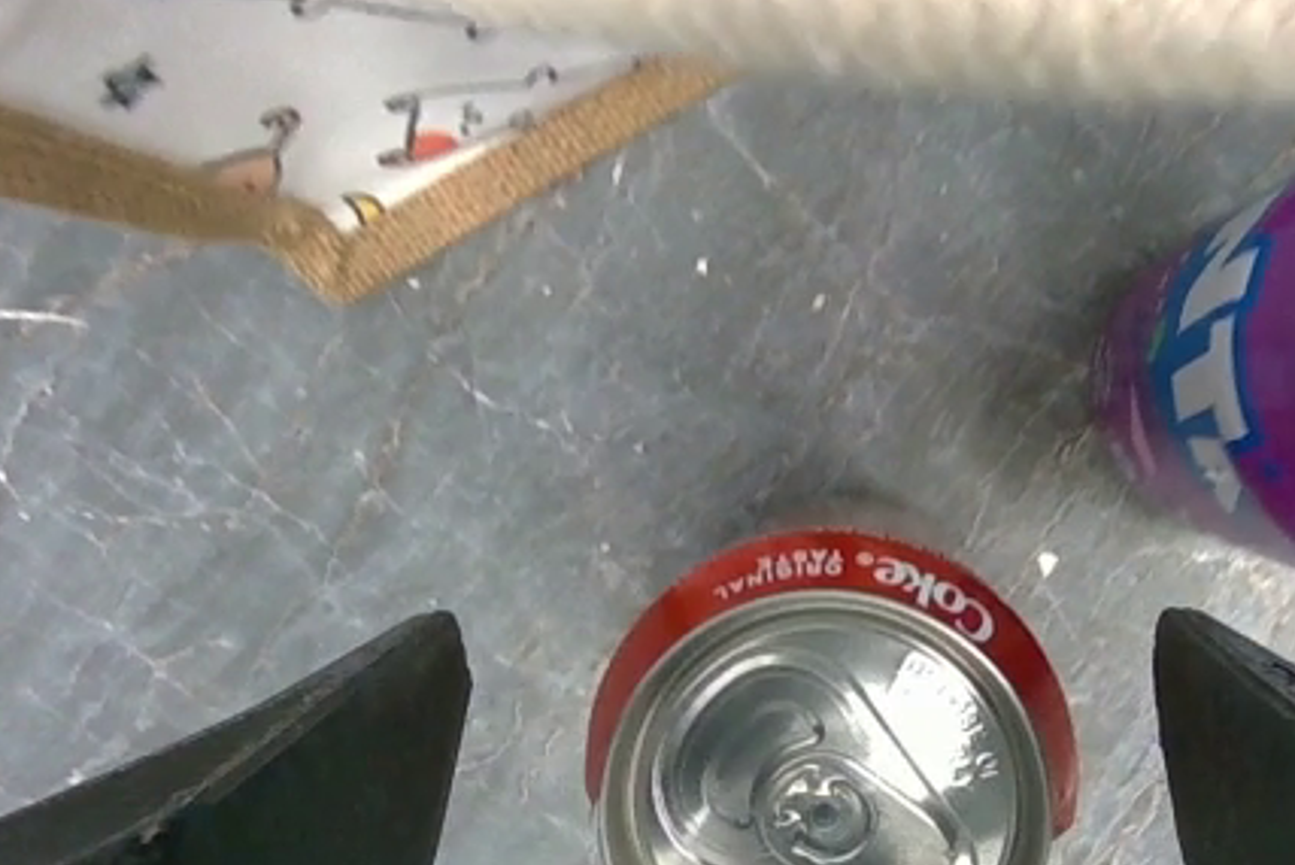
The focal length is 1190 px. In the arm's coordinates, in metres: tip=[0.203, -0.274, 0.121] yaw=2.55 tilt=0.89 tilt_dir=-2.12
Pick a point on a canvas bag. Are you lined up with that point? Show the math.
Canvas bag: at (350, 101)
Going straight down, the gripper lands at: (803, 639)
Error right in the picture ≈ -0.082 m
Error up in the picture ≈ 0.087 m
Picture right, in the arm's axes = (cos(yaw), sin(yaw)) = (cos(2.55), sin(2.55)) = (-0.830, 0.558)
Picture up, in the arm's axes = (-sin(yaw), cos(yaw)) = (-0.558, -0.830)
Move = error right * picture right + error up * picture up = -0.082 * (-0.830, 0.558) + 0.087 * (-0.558, -0.830) = (0.020, -0.118) m
Goal = tip + move = (0.203, -0.274) + (0.020, -0.118) = (0.223, -0.392) m
Length of the move = sqrt(0.020^2 + (-0.118)^2) = 0.120 m
Lined up (within 0.02 m)? 0.120 >= 0.02, so no
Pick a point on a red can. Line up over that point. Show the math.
Red can: at (829, 817)
Going straight down, the gripper lands at: (803, 639)
Error right in the picture ≈ 0.004 m
Error up in the picture ≈ -0.020 m
Picture right, in the arm's axes = (cos(yaw), sin(yaw)) = (cos(2.55), sin(2.55)) = (-0.830, 0.558)
Picture up, in the arm's axes = (-sin(yaw), cos(yaw)) = (-0.558, -0.830)
Move = error right * picture right + error up * picture up = 0.004 * (-0.830, 0.558) + (-0.020) * (-0.558, -0.830) = (0.008, 0.019) m
Goal = tip + move = (0.203, -0.274) + (0.008, 0.019) = (0.211, -0.255) m
Length of the move = sqrt(0.008^2 + 0.019^2) = 0.021 m
Lined up before moving (within 0.02 m)? 0.021 >= 0.02, so no
